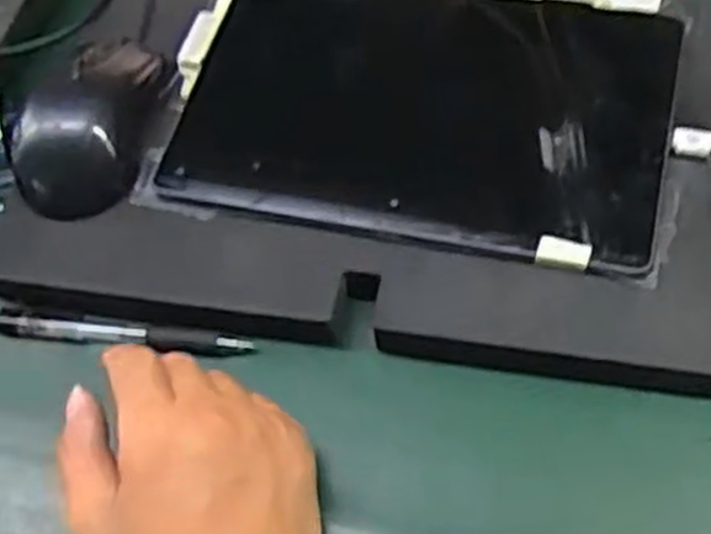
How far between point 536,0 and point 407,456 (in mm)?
265

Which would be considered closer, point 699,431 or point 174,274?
point 699,431

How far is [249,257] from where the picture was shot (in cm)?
44.2

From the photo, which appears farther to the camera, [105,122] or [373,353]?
[105,122]

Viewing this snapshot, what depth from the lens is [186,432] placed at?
34.9 centimetres

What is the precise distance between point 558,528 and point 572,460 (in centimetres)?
3.3

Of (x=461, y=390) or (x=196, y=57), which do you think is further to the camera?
(x=196, y=57)

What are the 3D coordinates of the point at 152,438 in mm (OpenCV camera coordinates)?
(-79, 67, 351)

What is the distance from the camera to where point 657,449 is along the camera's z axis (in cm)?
39.7

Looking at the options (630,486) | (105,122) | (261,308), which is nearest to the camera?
(630,486)

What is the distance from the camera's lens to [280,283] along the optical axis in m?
0.43

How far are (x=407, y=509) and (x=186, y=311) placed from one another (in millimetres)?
144

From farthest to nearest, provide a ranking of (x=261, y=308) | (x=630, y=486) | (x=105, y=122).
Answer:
1. (x=105, y=122)
2. (x=261, y=308)
3. (x=630, y=486)

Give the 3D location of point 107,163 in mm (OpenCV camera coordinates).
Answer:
(-129, -53, 483)

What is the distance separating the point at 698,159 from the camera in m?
0.44

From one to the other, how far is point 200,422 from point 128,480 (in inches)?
1.41

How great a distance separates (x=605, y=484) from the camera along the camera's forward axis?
0.39 metres

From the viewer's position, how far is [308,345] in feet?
1.45

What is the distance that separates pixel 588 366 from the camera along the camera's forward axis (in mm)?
407

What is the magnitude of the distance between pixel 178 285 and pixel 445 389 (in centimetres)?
13.9

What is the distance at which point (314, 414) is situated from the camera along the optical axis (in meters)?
0.43

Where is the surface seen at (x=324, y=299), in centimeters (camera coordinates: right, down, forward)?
(-1.4, 1.6, 42.6)

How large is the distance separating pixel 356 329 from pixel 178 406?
4.80 inches
